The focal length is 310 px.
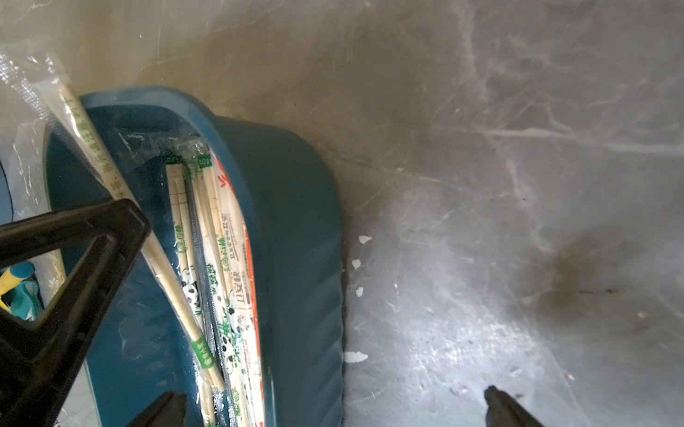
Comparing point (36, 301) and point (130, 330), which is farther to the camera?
point (36, 301)

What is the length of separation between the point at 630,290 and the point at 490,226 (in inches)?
1.71

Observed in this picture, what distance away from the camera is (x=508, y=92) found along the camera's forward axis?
0.110 metres

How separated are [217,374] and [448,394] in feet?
0.441

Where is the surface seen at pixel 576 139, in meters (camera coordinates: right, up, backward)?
(0.073, 0.021, -0.104)

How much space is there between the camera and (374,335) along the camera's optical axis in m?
0.153

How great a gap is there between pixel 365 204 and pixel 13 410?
0.134 metres

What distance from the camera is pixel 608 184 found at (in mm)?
102

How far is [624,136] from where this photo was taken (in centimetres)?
9.9

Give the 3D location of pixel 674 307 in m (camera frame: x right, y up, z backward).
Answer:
(0.099, -0.027, -0.099)

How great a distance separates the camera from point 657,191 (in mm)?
97

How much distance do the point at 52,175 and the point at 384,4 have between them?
0.179 m

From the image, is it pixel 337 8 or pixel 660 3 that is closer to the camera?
pixel 660 3

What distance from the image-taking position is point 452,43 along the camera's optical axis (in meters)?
0.116

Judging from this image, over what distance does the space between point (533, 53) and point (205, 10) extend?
0.159m

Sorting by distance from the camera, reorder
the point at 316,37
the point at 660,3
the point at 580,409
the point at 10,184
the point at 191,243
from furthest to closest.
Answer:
the point at 10,184
the point at 191,243
the point at 316,37
the point at 580,409
the point at 660,3

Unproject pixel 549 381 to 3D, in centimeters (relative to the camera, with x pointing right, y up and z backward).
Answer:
(7.6, -5.8, -11.9)

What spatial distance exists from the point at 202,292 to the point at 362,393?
11.4 cm

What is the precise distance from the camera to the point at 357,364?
161 mm

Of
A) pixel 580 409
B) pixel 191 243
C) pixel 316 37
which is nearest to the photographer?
pixel 580 409

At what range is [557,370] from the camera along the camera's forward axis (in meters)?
0.117

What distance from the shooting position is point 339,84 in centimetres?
14.0

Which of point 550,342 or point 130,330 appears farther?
point 130,330
